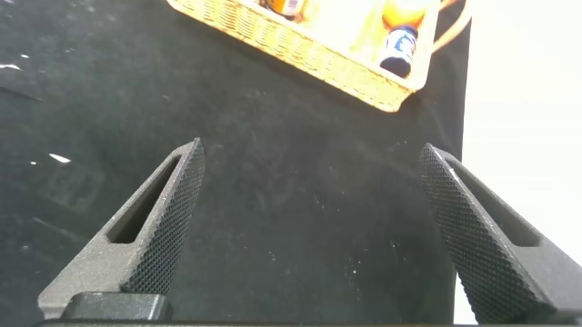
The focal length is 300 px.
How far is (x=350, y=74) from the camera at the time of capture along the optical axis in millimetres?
434

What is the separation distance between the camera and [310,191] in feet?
1.25

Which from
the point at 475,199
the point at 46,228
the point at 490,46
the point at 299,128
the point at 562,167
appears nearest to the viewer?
the point at 475,199

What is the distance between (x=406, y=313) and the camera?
0.35 m

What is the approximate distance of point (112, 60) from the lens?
378 millimetres

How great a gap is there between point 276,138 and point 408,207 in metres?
0.21

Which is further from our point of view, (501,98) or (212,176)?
(501,98)

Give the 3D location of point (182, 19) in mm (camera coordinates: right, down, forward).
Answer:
(-158, -217, 433)

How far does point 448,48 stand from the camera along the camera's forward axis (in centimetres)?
58.8

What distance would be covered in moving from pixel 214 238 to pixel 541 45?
67.1cm

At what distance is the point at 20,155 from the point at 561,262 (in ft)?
1.39

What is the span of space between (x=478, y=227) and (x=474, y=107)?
21.24 inches

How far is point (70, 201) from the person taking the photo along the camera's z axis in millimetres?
304

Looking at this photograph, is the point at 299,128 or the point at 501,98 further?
the point at 501,98

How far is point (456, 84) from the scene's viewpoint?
54.5 cm

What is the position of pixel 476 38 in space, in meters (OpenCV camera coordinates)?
(0.403, -0.275, 0.627)

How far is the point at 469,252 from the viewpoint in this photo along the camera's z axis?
0.09 metres

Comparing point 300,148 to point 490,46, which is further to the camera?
point 490,46

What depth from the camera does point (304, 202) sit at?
1.222ft

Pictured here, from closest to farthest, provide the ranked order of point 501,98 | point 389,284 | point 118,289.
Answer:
point 118,289, point 389,284, point 501,98

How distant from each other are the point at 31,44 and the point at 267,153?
318 millimetres

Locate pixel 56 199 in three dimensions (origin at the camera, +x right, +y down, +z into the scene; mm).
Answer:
(-240, 34, 302)

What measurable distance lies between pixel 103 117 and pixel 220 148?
0.462 feet
